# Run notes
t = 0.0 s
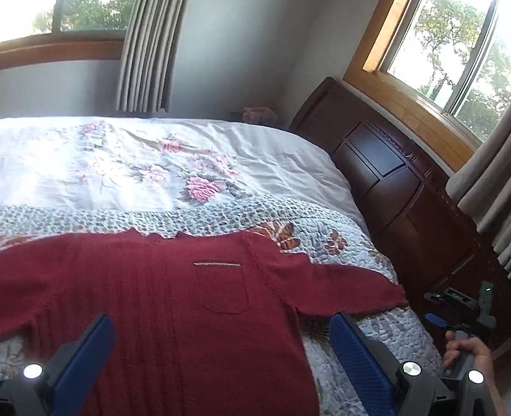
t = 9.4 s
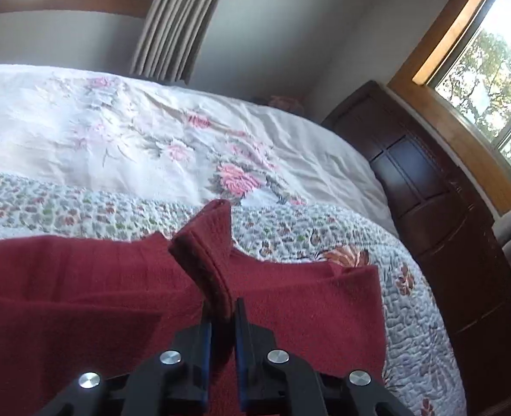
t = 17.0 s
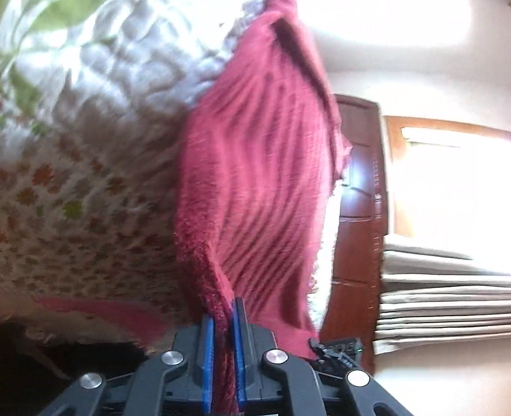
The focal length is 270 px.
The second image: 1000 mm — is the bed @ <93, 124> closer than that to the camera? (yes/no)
yes
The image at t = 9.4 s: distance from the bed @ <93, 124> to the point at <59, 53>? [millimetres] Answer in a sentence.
The straight-line distance between the bed @ <93, 124> and the point at <59, 53> is 1199 mm.
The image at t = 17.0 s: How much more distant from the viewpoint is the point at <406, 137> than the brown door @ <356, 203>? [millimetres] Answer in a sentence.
From the viewpoint, the point at <406, 137> is farther than the brown door @ <356, 203> by approximately 257 mm.
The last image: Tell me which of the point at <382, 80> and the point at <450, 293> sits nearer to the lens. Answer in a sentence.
Looking at the point at <382, 80> and the point at <450, 293>, what sits nearer the lens is the point at <450, 293>.
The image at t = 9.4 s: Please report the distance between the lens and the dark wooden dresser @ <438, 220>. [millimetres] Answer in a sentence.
The photo places the dark wooden dresser @ <438, 220> at a depth of 1006 mm.
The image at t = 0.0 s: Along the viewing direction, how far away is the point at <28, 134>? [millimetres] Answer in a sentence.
The z-distance from the camera to the point at <28, 134> is 984 mm.
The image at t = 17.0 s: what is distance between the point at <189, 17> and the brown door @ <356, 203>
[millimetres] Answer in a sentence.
As the crow flies, the point at <189, 17> to the brown door @ <356, 203> is 1562 mm.
